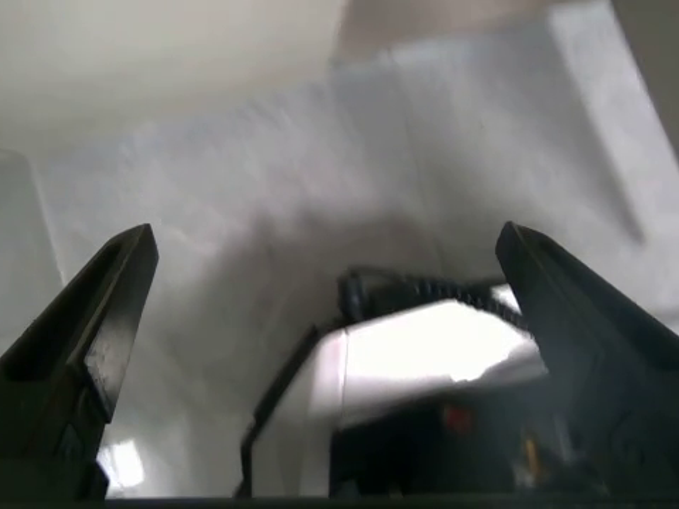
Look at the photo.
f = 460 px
1. How far back from the lens is the surface at (641,256)?
approx. 76.8 centimetres
2. Which of these two is further from the camera: the surface at (453,316), the surface at (212,208)?
the surface at (212,208)
3. What's the depth to the surface at (212,381)?
approx. 69.9 centimetres
